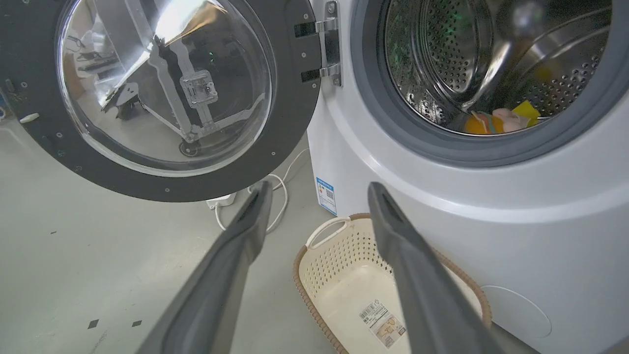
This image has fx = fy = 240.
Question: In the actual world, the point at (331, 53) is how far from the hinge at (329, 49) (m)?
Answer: 0.007 metres

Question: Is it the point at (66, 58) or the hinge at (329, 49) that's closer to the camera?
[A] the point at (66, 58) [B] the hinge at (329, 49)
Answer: [A]

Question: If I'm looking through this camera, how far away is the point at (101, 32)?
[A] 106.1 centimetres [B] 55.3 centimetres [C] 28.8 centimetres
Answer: [C]

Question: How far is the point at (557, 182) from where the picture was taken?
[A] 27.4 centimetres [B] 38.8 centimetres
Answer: [A]

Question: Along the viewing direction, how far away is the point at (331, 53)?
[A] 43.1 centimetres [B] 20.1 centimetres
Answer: [A]

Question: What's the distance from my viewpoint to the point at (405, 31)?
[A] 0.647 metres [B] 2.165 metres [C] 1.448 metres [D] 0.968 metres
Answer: [A]

